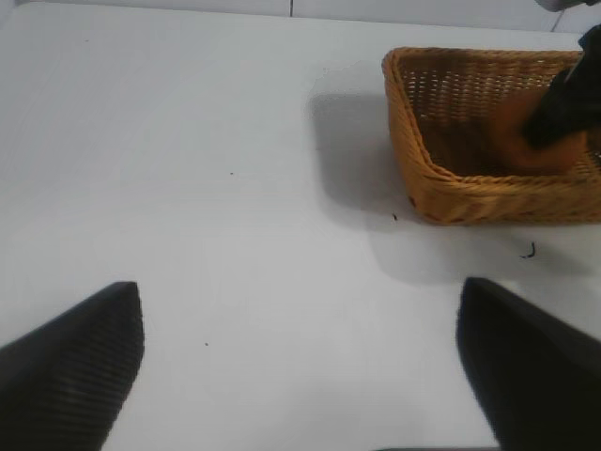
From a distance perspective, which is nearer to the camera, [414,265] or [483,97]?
[414,265]

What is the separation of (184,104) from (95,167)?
0.12 meters

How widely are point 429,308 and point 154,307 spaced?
0.23 metres

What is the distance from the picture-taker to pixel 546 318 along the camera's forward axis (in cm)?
9.7

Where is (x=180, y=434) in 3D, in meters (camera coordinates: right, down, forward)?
(-0.086, 0.153, 0.336)

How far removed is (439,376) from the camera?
1.237 feet

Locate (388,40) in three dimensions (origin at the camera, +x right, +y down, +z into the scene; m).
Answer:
(0.112, -0.234, 0.664)

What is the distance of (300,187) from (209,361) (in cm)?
19.3

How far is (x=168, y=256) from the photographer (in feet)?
1.39

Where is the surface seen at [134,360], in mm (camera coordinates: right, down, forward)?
(-41, 36, 118)

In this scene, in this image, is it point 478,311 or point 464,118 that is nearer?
point 478,311

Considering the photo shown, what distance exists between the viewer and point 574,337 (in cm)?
8.9

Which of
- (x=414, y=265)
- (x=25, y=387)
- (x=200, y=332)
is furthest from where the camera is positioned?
(x=414, y=265)

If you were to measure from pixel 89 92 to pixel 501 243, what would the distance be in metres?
0.47

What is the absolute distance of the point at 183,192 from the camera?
1.537 ft

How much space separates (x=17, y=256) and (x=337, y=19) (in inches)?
19.83

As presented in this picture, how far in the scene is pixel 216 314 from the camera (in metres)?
0.39

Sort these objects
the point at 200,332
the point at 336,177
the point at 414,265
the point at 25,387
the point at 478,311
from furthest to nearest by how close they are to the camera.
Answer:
1. the point at 336,177
2. the point at 414,265
3. the point at 200,332
4. the point at 478,311
5. the point at 25,387

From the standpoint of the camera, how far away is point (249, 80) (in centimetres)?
58.5

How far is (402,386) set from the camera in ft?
1.21

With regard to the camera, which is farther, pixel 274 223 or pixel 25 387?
pixel 274 223

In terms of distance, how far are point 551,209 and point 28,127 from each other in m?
0.52

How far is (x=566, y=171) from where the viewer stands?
47.9 cm
